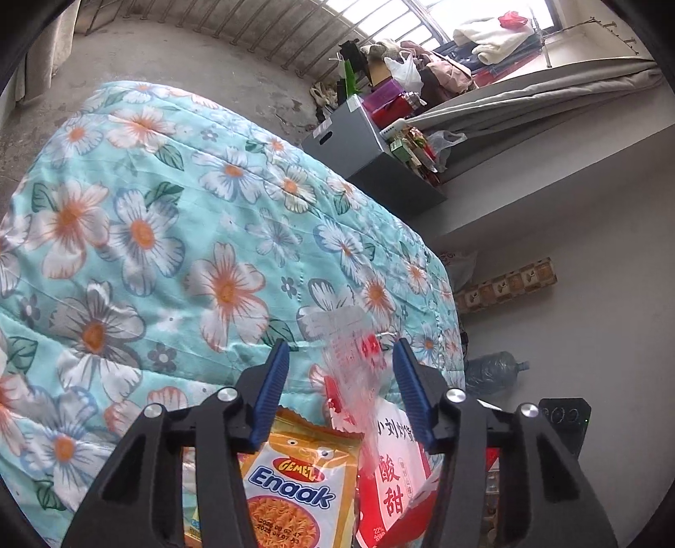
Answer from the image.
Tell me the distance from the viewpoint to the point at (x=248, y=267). 181 mm
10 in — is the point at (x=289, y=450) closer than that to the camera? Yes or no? Yes
